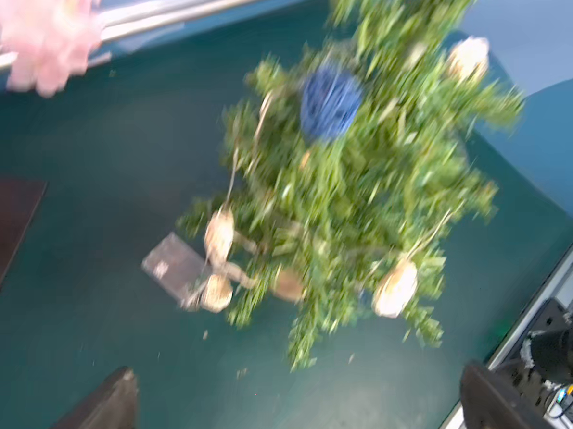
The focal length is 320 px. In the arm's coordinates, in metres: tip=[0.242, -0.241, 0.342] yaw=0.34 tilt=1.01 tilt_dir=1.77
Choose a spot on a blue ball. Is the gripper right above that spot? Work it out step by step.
Blue ball: at (330, 100)
Spot straight below the gripper: (235, 379)
Gap right in the image ≈ 0.015 m
Gap up in the image ≈ 0.101 m
Image right, in the arm's axes = (cos(yaw), sin(yaw)) = (cos(0.34), sin(0.34)) = (0.943, 0.333)
Image up, in the arm's axes = (-sin(yaw), cos(yaw)) = (-0.333, 0.943)
Move = gap right × image right + gap up × image up = 0.015 × (0.943, 0.333) + 0.101 × (-0.333, 0.943) = (-0.019, 0.100) m
Goal = tip + move = (0.242, -0.241) + (-0.019, 0.100) = (0.223, -0.141) m
Length of the move = √((-0.019)² + 0.100²) = 0.102 m
Lined up (within 0.02 m)? 0.102 ≥ 0.02, so no
